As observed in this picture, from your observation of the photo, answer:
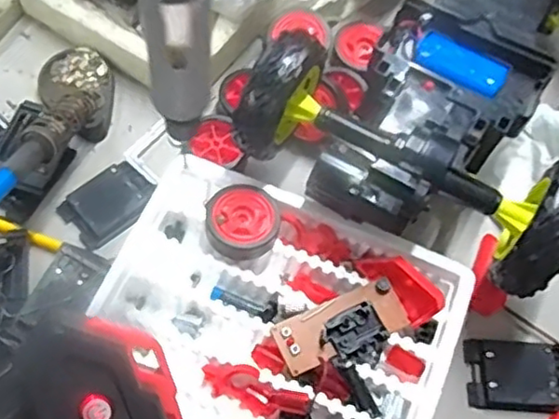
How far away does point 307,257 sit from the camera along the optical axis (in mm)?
495

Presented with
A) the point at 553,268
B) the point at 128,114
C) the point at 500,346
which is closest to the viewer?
the point at 553,268

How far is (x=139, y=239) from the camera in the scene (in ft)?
1.588

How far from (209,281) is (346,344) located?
0.117 meters

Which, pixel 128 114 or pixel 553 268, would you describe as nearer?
pixel 553 268

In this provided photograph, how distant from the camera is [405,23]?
549mm

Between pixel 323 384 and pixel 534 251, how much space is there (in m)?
0.162

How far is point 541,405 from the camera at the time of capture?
1.567 ft

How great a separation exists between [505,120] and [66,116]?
328 millimetres

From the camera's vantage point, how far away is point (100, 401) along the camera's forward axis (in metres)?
0.260

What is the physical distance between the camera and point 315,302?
47.4 centimetres

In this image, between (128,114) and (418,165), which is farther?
(128,114)

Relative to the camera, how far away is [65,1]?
0.584 meters

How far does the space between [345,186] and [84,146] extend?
0.793ft

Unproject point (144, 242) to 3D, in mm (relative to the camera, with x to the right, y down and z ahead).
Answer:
(-108, 27, 486)

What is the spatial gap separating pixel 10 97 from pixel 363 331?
38.0 cm

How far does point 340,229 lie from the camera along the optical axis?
0.502m

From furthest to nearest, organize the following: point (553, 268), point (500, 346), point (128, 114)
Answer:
point (128, 114) > point (500, 346) > point (553, 268)

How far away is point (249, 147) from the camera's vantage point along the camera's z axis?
476 mm

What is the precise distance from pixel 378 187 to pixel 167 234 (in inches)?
6.73

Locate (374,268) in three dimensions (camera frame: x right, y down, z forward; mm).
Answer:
(69, 47, 488)

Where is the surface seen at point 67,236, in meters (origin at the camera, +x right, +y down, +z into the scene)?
(-0.180, 0.023, 0.513)

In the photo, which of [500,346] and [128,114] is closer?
[500,346]
